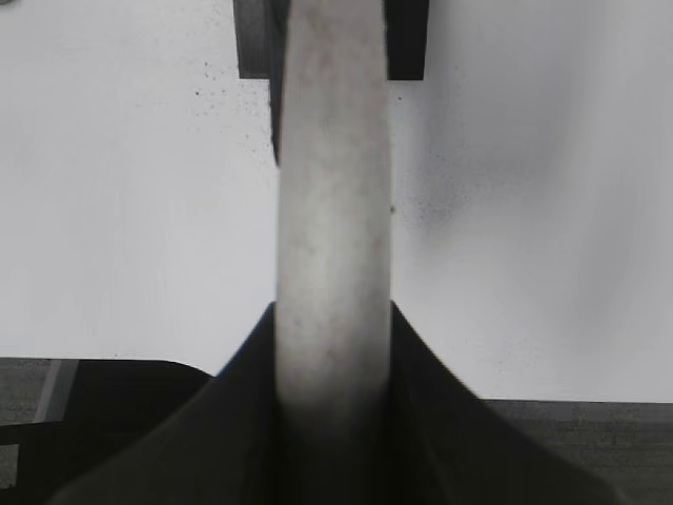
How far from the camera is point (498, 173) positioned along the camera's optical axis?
240 millimetres

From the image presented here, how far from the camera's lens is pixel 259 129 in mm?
232

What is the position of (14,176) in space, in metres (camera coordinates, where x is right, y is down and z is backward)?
(-0.153, -0.027, -0.245)

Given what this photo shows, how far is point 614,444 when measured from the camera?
128.0 cm

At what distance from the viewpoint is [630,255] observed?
25.9 centimetres

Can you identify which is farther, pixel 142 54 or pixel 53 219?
pixel 53 219

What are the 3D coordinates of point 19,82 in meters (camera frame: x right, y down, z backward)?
(-0.138, -0.065, -0.225)

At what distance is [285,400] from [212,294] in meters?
0.199

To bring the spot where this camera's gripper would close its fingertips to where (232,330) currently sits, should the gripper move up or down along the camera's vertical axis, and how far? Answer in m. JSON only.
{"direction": "down", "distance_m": 0.029}

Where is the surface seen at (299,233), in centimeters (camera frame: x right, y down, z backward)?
(-0.6, 0.0, -8.1)

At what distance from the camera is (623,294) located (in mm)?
270

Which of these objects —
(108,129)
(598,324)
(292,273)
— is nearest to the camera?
(292,273)

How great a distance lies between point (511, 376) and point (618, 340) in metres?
0.060

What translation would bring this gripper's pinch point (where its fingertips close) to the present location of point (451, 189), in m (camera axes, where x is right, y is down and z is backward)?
(0.055, -0.046, -0.123)

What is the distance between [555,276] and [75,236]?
0.244m

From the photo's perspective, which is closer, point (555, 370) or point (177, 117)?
point (177, 117)

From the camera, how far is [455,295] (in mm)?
272

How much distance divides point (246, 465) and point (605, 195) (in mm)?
231

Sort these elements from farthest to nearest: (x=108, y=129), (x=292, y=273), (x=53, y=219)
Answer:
(x=53, y=219)
(x=108, y=129)
(x=292, y=273)

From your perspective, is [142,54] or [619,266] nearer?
[142,54]

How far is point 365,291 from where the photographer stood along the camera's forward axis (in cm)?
8.2

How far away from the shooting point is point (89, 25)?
0.214m

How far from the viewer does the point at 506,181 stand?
0.242 meters

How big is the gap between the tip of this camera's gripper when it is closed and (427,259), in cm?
14.9

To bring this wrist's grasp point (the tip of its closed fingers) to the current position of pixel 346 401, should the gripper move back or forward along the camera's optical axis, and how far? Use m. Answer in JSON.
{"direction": "back", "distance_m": 0.039}

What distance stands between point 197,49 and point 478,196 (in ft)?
0.466

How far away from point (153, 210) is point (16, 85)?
77 mm
